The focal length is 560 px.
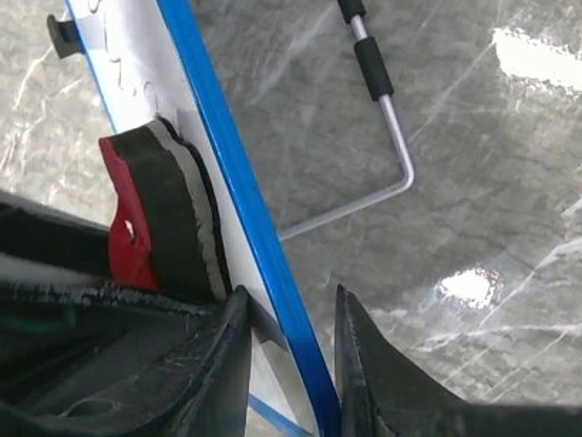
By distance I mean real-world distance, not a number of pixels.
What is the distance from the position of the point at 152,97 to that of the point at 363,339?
0.101 meters

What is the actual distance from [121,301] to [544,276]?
170 millimetres

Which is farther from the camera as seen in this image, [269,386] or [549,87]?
[549,87]

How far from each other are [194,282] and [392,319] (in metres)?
0.141

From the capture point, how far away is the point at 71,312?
0.430ft

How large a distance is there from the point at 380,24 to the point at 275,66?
0.060 meters

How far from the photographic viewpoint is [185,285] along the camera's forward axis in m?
0.151

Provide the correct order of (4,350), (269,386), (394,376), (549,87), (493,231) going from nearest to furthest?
(394,376)
(4,350)
(269,386)
(549,87)
(493,231)

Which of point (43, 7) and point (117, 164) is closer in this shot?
point (117, 164)

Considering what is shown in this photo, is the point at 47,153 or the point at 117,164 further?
the point at 47,153

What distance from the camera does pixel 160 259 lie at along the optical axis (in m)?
0.145

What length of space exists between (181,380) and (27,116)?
0.377 meters

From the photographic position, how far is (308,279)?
29.1 centimetres

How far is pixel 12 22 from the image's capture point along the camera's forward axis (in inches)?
15.84

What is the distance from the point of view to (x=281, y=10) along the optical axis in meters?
0.278

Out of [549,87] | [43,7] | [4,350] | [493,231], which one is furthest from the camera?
[43,7]

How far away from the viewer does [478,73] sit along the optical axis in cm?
22.9

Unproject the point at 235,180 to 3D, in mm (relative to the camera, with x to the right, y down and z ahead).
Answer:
(-12, -8, 119)

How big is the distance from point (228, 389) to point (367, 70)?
0.605 ft

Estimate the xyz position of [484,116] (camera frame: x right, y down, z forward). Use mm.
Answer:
(80, -42, 230)

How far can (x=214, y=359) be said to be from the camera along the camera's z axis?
3.82 inches

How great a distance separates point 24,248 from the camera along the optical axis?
0.160m

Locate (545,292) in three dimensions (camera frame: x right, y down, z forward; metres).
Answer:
(0.105, 0.031, 0.225)
